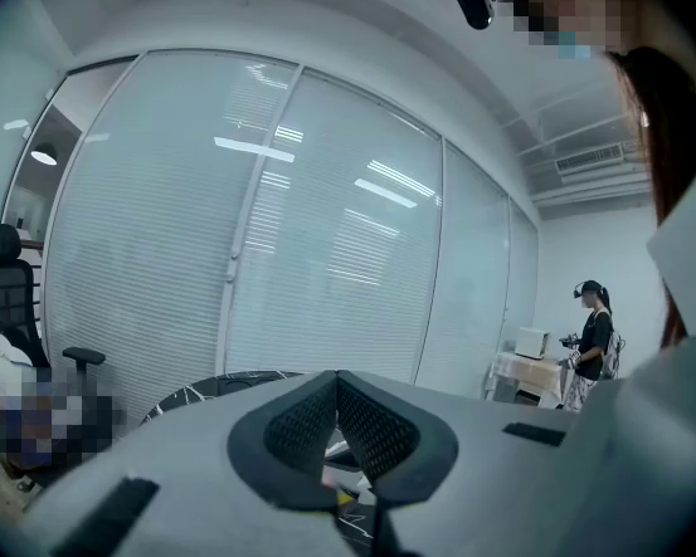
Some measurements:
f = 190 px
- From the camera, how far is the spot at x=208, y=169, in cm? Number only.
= 61.8
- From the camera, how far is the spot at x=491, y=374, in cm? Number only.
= 139.3
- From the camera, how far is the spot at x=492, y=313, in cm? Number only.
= 138.4
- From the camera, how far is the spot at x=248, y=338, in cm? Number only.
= 71.0
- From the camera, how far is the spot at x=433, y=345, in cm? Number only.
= 110.3
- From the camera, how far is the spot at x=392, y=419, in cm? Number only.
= 6.0
